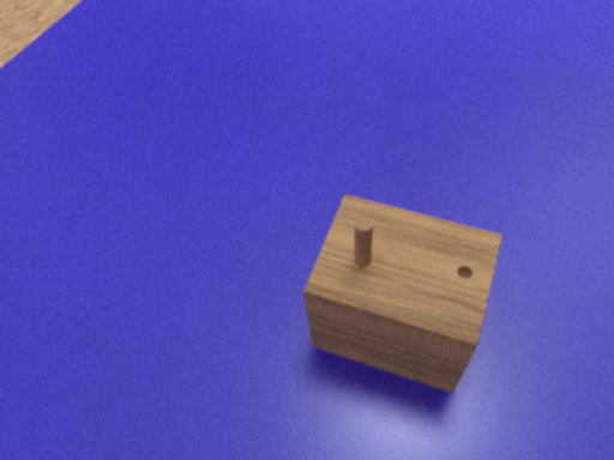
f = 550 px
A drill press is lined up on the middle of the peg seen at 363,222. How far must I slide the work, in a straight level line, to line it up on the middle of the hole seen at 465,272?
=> 47 mm
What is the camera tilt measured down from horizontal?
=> 57°
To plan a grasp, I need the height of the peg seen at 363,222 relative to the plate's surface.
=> 31 mm
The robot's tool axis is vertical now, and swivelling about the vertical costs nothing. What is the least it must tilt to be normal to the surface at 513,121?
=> 0°
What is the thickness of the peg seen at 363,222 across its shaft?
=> 8 mm
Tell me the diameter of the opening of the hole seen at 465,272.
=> 7 mm
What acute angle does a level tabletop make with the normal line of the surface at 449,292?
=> 90°
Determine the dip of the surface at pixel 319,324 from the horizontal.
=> 90°
